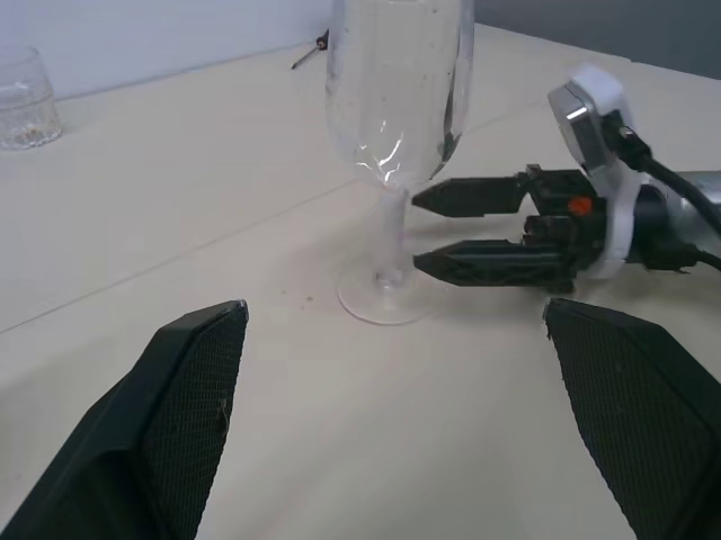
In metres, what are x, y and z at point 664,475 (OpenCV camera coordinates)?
(0.045, 0.030, 0.065)

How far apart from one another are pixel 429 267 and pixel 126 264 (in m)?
0.221

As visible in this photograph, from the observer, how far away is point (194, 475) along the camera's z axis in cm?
7.0

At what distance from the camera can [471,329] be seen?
26.9 cm

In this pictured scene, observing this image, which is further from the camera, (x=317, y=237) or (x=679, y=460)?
(x=317, y=237)

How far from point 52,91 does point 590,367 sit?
0.573 metres

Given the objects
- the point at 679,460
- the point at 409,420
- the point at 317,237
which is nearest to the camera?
the point at 679,460

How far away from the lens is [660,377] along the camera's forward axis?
0.066 meters

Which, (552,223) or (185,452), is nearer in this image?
(185,452)

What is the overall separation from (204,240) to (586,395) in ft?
1.013

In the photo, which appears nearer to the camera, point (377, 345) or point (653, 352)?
point (653, 352)

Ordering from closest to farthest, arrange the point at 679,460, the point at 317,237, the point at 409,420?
the point at 679,460 < the point at 409,420 < the point at 317,237

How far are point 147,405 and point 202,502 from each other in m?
0.023

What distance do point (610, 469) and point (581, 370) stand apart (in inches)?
0.72

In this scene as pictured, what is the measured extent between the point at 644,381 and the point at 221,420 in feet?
0.240

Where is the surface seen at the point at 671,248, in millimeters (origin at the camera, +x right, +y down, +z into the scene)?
(169, -12, 239)

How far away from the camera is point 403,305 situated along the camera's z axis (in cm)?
28.4

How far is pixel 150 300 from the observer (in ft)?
0.973

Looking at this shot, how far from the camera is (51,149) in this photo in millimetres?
457

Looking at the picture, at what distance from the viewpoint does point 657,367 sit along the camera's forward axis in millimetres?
68

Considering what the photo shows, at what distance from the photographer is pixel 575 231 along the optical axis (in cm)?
23.9

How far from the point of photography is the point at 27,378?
25.2 cm

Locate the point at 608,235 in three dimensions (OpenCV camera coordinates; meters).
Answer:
(0.133, -0.019, 0.236)
